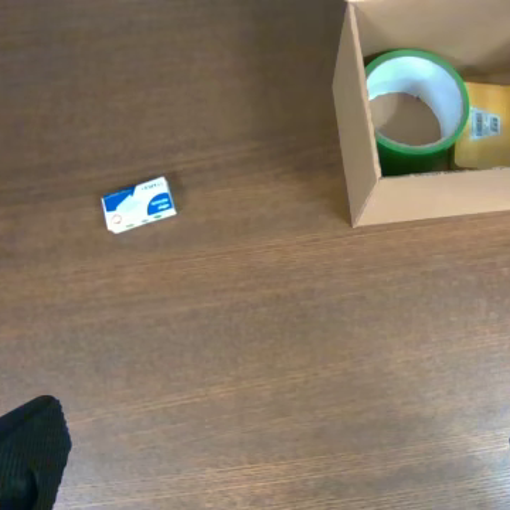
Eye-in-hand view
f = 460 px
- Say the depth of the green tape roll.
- 37.1 centimeters
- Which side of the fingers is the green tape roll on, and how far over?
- right by 9.2 centimeters
